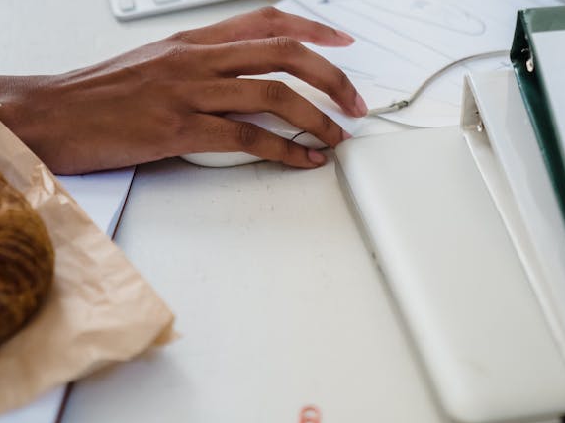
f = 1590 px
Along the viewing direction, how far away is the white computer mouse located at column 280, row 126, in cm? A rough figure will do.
Close to 111 cm.

